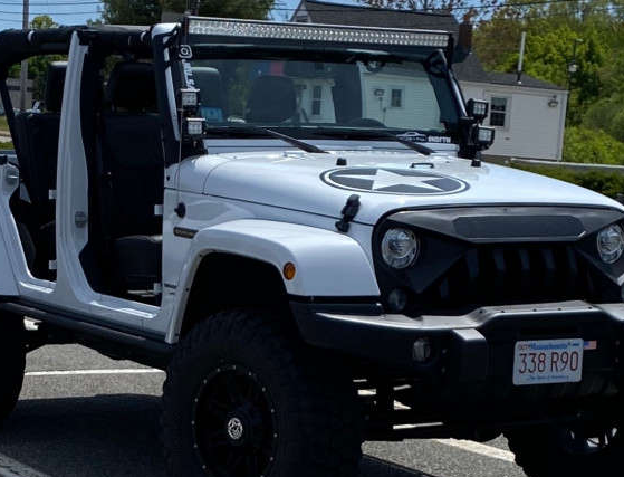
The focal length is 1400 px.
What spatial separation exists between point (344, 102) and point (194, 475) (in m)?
2.07

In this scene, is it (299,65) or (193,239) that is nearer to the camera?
(193,239)

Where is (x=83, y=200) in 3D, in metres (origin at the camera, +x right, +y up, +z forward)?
(-1.11, 0.18, 6.80)

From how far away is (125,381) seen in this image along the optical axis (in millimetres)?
9166

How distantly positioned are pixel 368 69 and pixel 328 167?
1.09 m

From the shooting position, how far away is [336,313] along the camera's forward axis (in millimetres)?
4924

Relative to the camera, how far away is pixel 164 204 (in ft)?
20.2

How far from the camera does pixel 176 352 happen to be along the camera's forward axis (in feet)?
18.2

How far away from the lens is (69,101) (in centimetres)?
680

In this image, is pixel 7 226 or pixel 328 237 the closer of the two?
pixel 328 237

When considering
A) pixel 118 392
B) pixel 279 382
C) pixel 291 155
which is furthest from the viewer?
pixel 118 392

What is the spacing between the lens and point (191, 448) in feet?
17.9

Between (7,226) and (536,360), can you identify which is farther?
(7,226)

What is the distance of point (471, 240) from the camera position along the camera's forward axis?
17.0ft

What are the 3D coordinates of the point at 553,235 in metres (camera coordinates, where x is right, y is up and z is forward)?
(0.93, 0.01, 5.39)

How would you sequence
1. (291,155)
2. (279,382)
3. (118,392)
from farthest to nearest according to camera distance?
(118,392) → (291,155) → (279,382)

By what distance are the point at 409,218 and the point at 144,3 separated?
66.4 m

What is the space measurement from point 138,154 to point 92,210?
1.18ft

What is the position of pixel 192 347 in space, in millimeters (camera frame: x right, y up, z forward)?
(-463, -423, 5453)

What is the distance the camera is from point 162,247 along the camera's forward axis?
6221 millimetres

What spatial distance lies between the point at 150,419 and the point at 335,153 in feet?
7.83

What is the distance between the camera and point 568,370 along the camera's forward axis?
519 cm

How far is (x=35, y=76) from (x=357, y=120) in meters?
3.83
